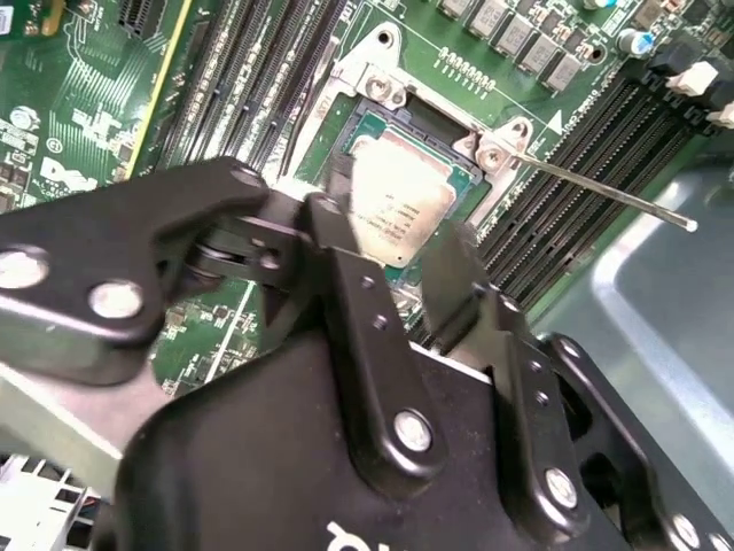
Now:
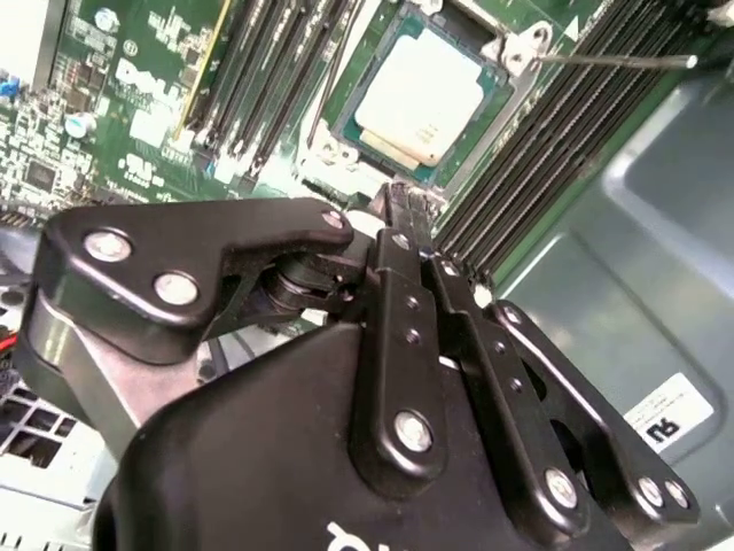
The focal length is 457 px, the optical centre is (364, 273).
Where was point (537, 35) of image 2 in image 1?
[516, 129]
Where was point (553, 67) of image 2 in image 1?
[532, 166]
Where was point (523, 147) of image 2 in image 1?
[502, 246]
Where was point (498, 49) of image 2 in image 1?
[472, 147]
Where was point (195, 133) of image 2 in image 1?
hidden
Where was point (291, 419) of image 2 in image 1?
on the gripper
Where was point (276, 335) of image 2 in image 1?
hidden
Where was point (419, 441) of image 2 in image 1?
on the gripper
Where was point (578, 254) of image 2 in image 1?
hidden
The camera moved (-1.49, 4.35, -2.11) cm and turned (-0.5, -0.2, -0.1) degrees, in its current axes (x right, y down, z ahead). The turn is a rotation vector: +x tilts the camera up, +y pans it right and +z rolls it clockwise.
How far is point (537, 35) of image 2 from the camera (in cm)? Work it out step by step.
Match in image 1: (516, 129)
Lens distortion: small
Without the rotation = (516, 129) rotated by (0.5, 0.2, 0.1) degrees = (518, 125)
Disparity in y = 125 − 35 = 90 px
Pixels from centre = 125 − 273 = -148 px
Depth = (focal length × move down − pixels from centre × move ahead) / disparity = (457 × 4.35 − (-148) × (-2.11)) / 90 = (1987.95 − 312.28) / 90 = 1675.67 / 90 = 18.6 cm
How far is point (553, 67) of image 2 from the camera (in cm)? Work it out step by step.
Match in image 1: (532, 166)
Lens distortion: small
Without the rotation = (532, 166) rotated by (0.5, 0.2, 0.1) degrees = (534, 162)
Disparity in y = 162 − 67 = 95 px
Pixels from centre = 162 − 273 = -111 px
Depth = (focal length × move down − pixels from centre × move ahead) / disparity = (457 × 4.35 − (-111) × (-2.11)) / 95 = (1987.95 − 234.21) / 95 = 1753.74 / 95 = 18.5 cm
